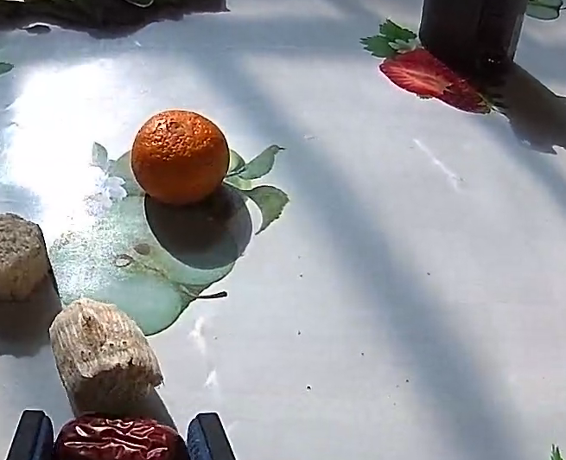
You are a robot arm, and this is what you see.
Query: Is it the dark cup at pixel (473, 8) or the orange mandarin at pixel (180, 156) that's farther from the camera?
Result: Of the dark cup at pixel (473, 8) and the orange mandarin at pixel (180, 156), the camera is farther from the dark cup.
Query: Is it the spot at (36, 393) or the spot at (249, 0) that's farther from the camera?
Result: Of the spot at (36, 393) and the spot at (249, 0), the camera is farther from the spot at (249, 0).
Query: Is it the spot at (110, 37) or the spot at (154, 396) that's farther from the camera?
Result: Of the spot at (110, 37) and the spot at (154, 396), the camera is farther from the spot at (110, 37).
